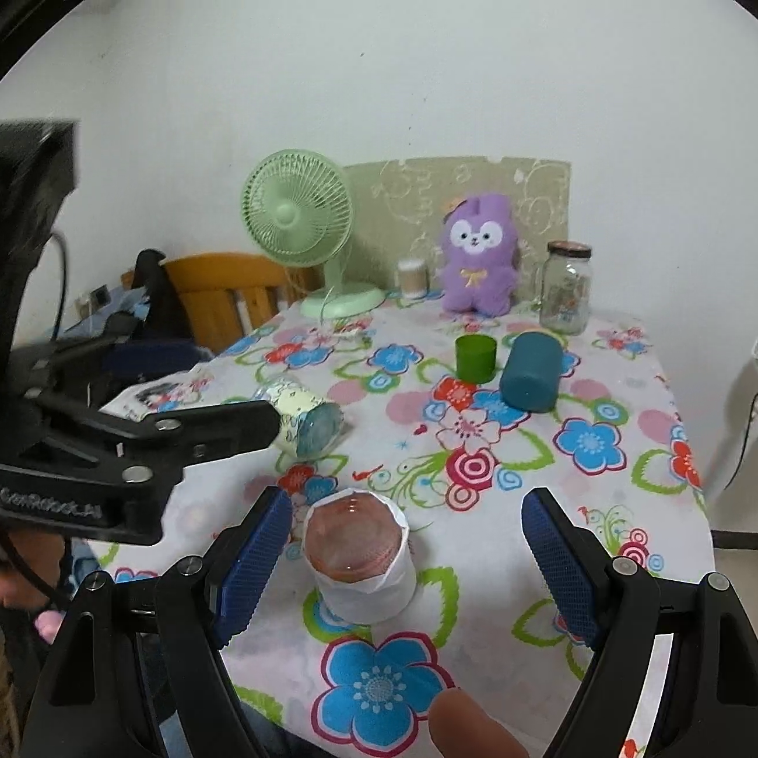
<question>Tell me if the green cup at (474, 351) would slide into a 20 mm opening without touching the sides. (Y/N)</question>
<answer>N</answer>
